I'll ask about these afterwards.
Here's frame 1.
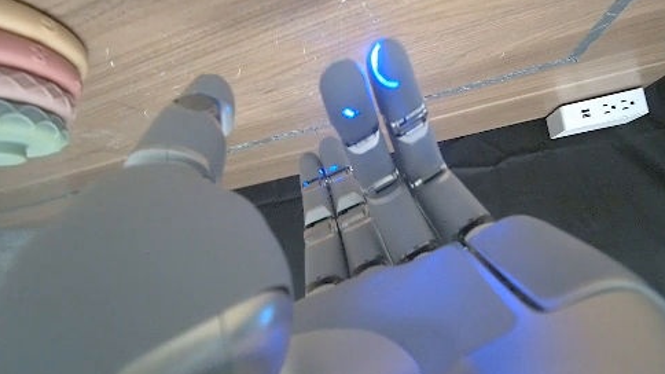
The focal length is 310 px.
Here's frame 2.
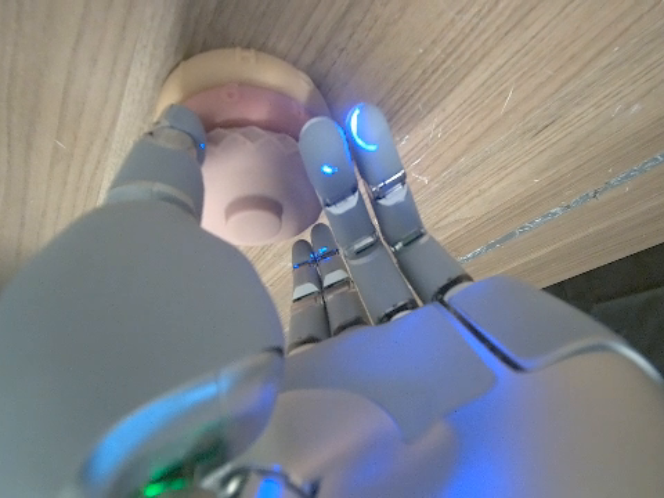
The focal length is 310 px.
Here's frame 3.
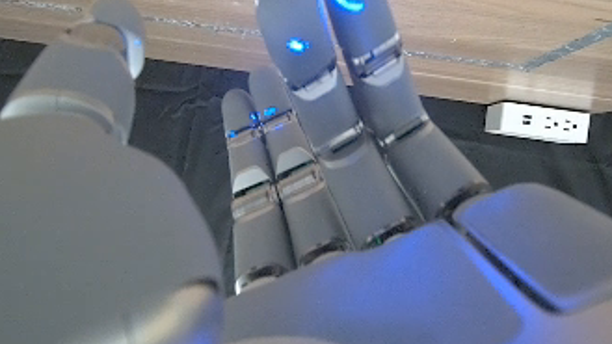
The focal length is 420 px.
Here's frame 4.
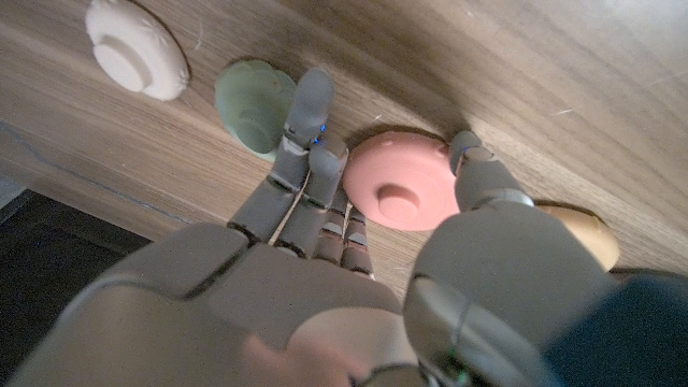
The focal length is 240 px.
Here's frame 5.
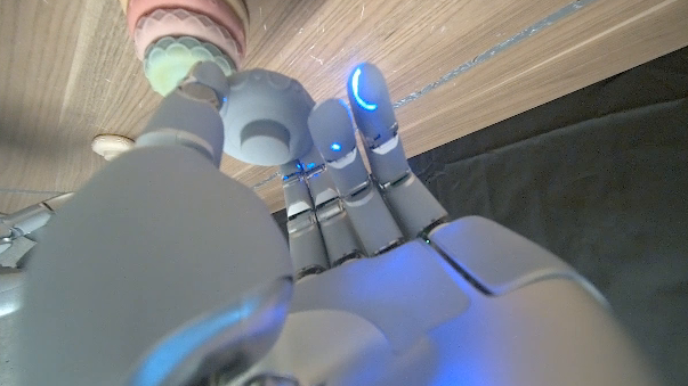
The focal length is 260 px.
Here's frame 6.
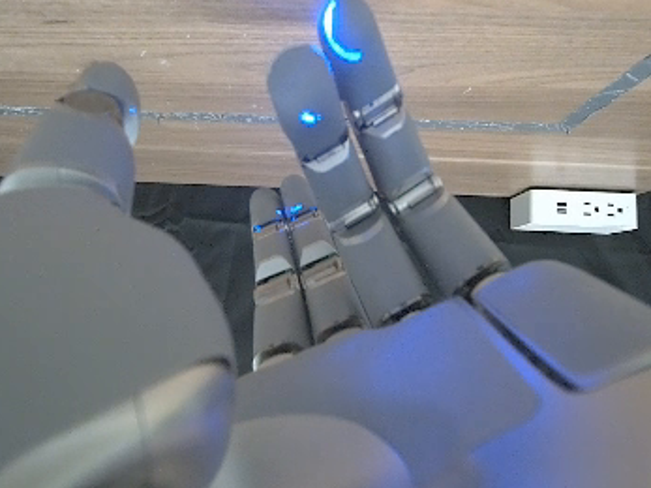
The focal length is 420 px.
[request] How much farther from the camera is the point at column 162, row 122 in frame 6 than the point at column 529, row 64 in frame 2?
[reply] 22.1 cm
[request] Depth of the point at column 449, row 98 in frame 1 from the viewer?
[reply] 42.5 cm
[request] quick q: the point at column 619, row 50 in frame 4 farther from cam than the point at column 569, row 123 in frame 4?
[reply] no
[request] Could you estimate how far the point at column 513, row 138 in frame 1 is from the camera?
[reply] 60.6 cm
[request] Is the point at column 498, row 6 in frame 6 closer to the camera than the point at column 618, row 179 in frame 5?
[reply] yes
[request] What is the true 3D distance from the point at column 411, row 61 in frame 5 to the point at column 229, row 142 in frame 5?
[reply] 27.6 cm
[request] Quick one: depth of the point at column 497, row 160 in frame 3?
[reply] 71.0 cm
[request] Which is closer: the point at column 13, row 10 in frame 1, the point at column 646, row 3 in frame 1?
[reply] the point at column 13, row 10 in frame 1
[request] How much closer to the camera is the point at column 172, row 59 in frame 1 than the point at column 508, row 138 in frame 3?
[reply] 43.9 cm
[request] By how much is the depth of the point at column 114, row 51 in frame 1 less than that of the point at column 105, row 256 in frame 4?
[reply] 29.7 cm
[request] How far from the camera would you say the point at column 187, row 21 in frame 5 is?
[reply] 17.9 cm
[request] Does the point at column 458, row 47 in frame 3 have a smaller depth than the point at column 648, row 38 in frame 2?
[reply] no
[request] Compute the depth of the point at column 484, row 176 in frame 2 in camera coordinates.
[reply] 24.2 cm
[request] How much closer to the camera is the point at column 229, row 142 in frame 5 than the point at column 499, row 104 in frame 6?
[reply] 17.7 cm
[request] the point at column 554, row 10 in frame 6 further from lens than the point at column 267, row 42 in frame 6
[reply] no
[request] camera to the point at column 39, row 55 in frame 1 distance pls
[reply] 20.4 cm
